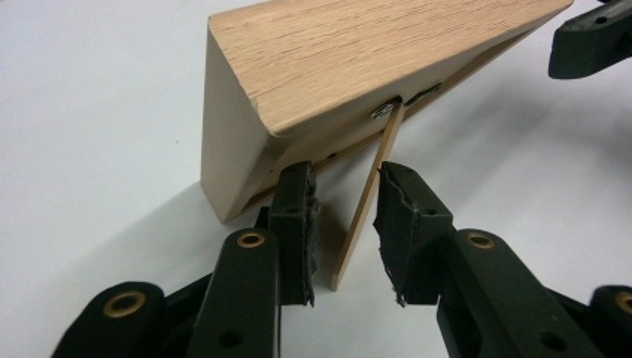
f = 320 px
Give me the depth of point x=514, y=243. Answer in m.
0.181

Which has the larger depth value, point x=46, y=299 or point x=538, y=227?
point x=538, y=227

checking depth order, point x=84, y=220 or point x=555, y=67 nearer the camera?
point x=555, y=67

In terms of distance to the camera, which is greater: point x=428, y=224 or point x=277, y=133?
point x=428, y=224

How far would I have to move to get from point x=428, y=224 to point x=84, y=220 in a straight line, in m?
0.165

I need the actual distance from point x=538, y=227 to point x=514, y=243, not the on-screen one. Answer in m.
0.023

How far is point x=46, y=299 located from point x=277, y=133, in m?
0.151

